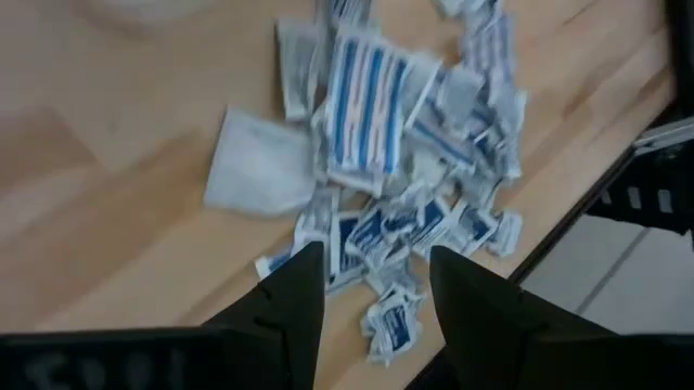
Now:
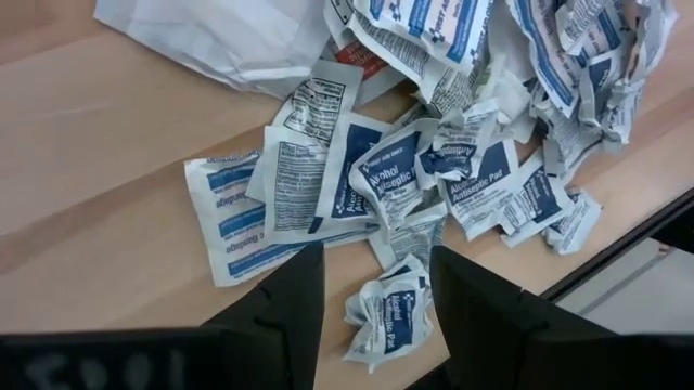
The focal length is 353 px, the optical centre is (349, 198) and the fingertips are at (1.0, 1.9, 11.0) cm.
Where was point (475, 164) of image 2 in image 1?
[420, 217]
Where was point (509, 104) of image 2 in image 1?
[432, 176]
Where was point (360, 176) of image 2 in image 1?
[351, 245]
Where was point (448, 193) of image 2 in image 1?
[407, 240]
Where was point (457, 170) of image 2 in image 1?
[409, 225]
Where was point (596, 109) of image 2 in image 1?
[489, 165]
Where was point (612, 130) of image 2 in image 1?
[504, 174]
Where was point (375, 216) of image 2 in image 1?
[365, 265]
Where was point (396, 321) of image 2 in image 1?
[396, 327]
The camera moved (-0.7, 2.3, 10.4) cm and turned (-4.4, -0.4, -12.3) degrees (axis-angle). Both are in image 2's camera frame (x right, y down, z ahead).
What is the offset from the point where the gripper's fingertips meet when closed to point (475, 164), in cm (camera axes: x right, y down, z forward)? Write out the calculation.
Same point in image 1: (420, 217)
Lens distortion: small
Corrected for the turn = (420, 217) rotated by (4.4, 0.4, 12.3) degrees = (420, 205)
Shift in x = 420 - 475 = -55 px
Pixels from centre = 420 - 349 = 71 px
Depth = (focal length · move right - pixels from centre · move ahead) / shift = (353 · (-0.7) - 71 · 10.4) / (-55) = (-247.1 - 738.4) / (-55) = -985.5 / (-55) = 17.9 cm
Right of the camera = (x - centre x) · depth / focal length = (475 - 349) · 17.9 / 353 = 6.4 cm
Down from the camera = (y - centre y) · depth / focal length = (164 - 198) · 17.9 / 353 = -1.7 cm
Offset = (right, down, depth) - fingertips = (6.4, -1.7, 17.9) - (1.0, 1.9, 11.0) = (5.4, -3.6, 6.9) cm
Between the fingers? no
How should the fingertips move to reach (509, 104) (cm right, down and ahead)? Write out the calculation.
Same point in image 1: (432, 176)
Lens distortion: small
Corrected for the turn = (432, 176) rotated by (4.4, 0.4, 12.3) degrees = (441, 167)
Shift in x = 441 - 509 = -68 px
Pixels from centre = 441 - 349 = 92 px
Depth = (focal length · move right - pixels from centre · move ahead) / shift = (353 · (-0.7) - 92 · 10.4) / (-68) = (-247.1 - 956.8) / (-68) = -1203.9 / (-68) = 17.7 cm
Right of the camera = (x - centre x) · depth / focal length = (509 - 349) · 17.7 / 353 = 8.0 cm
Down from the camera = (y - centre y) · depth / focal length = (104 - 198) · 17.7 / 353 = -4.7 cm
Offset = (right, down, depth) - fingertips = (8.0, -4.7, 17.7) - (1.0, 1.9, 11.0) = (7.0, -6.6, 6.7) cm
Between the fingers? no
